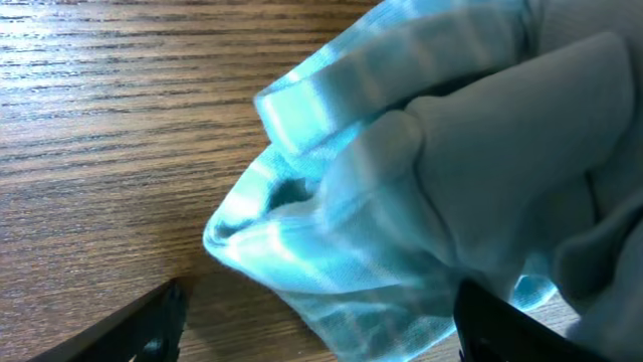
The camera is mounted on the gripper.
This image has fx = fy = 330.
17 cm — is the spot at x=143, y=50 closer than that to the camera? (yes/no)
Yes.
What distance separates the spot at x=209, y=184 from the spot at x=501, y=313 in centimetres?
Approximately 8 cm.
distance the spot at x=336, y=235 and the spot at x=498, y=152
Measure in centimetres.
Approximately 4 cm.
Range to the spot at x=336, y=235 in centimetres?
Approximately 8 cm.
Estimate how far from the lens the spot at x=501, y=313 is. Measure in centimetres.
Approximately 7 cm.
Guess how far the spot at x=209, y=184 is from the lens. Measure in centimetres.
Approximately 9 cm.
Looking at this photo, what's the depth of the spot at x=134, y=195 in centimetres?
Approximately 8 cm.
